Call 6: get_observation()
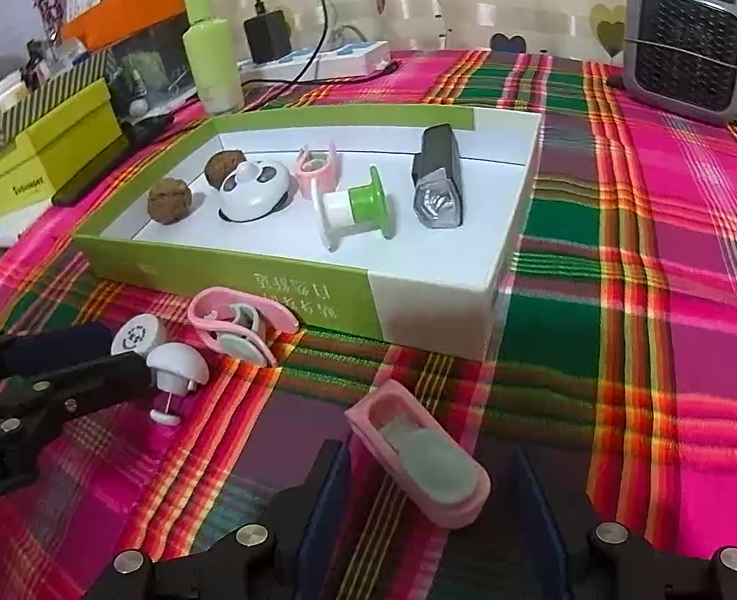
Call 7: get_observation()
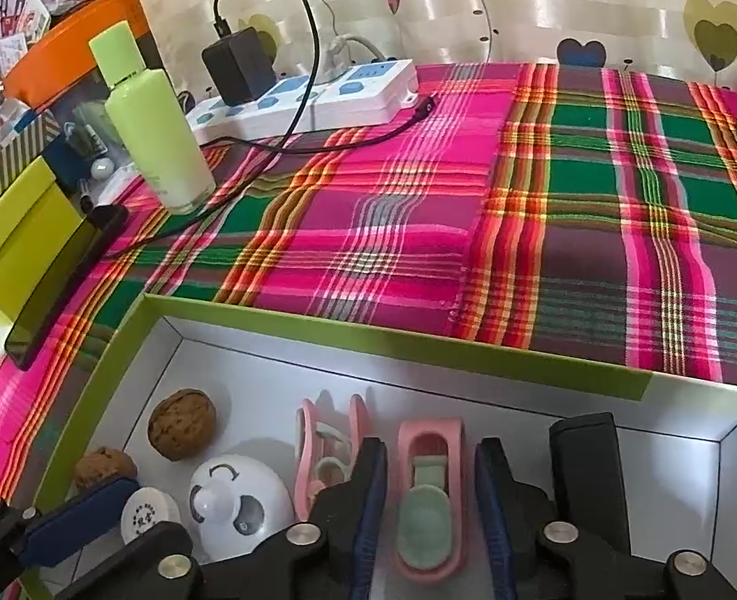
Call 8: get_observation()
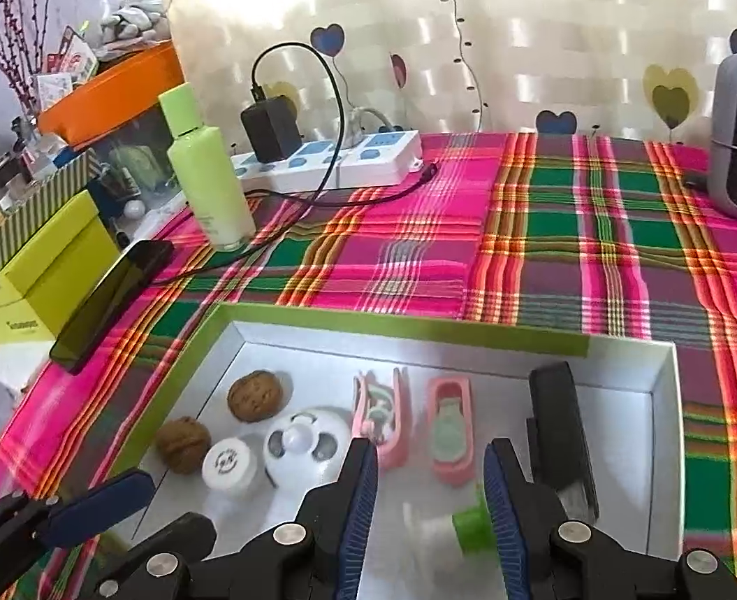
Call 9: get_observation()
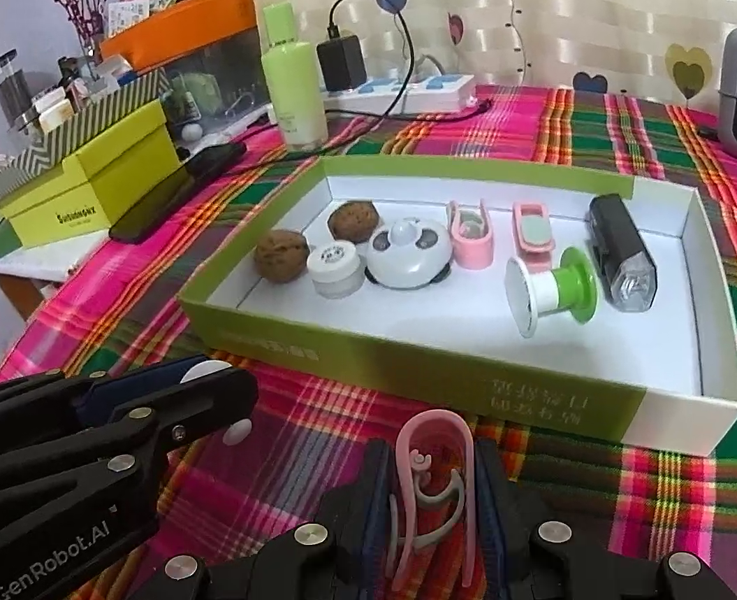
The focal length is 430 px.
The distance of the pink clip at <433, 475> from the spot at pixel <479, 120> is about 14.3 in.
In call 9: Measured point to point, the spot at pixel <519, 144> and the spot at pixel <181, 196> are 12.1 in apart.
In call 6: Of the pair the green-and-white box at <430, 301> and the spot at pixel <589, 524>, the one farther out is the green-and-white box at <430, 301>.
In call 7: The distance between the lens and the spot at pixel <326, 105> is 11.7 in.
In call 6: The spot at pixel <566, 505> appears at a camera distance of 3.0 in.
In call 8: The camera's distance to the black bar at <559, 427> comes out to 5.5 in.
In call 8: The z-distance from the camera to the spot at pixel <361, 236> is 12.5 in.
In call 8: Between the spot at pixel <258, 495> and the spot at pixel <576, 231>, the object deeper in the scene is the spot at pixel <576, 231>.
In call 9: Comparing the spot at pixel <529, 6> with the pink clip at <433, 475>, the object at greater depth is the spot at pixel <529, 6>.
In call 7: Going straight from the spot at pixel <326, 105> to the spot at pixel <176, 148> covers 4.4 in.
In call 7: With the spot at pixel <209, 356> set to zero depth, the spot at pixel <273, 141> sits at 5.4 in.
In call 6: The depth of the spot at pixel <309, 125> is 10.8 in.
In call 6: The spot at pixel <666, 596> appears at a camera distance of 1.9 in.
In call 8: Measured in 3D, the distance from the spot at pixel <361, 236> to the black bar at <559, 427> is 8.4 in.
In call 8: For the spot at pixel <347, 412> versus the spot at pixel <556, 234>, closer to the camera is the spot at pixel <347, 412>.
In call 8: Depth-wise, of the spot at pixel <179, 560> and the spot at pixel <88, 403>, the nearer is the spot at pixel <179, 560>.
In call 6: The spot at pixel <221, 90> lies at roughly 15.7 in from the camera.
